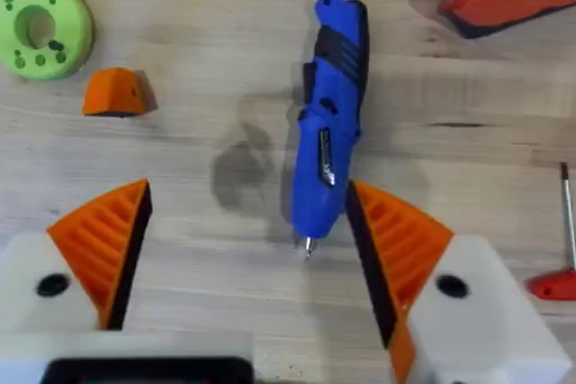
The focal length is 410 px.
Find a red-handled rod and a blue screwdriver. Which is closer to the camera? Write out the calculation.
Red-handled rod: pixel (575, 284), depth ≈ 37.1 cm
Blue screwdriver: pixel (337, 69), depth ≈ 33.6 cm
Comparison: 33.6 < 37.1
Closer: blue screwdriver
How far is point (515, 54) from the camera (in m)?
0.362
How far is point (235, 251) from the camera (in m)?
0.400
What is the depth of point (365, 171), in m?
0.383
